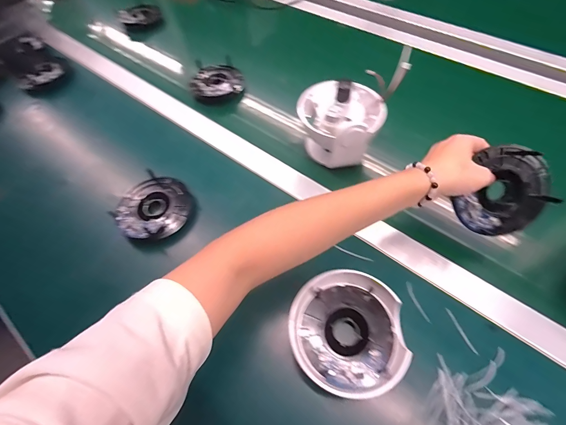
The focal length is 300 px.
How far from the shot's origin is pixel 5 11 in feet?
2.080

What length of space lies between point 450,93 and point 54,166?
3.042ft

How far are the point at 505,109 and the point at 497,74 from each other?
8.9 centimetres

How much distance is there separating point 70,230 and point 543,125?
1.068 m

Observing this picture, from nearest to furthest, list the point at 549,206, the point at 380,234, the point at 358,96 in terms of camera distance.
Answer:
the point at 358,96
the point at 380,234
the point at 549,206

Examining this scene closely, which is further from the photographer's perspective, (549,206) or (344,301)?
(549,206)

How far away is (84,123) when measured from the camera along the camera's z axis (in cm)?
55.7

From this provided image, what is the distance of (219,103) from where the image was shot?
0.572 metres

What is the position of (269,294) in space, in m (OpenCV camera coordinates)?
(-0.019, 0.116, 0.426)

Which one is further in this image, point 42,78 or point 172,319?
point 42,78

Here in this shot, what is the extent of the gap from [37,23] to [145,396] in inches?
36.18

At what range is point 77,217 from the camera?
584mm

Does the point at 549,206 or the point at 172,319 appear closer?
the point at 172,319

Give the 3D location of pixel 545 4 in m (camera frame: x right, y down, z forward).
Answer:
(0.731, -0.578, 0.817)

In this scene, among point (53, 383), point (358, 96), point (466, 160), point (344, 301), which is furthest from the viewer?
point (358, 96)

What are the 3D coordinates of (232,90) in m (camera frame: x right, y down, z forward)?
(-0.093, -0.225, 0.548)

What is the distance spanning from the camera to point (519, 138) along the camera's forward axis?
2.429 ft

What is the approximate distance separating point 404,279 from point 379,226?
0.146m

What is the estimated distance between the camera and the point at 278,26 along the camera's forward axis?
2.906 ft

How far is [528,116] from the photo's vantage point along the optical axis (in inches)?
28.19

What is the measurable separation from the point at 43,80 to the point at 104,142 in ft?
0.591

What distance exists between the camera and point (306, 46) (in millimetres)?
928

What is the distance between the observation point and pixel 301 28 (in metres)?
0.884
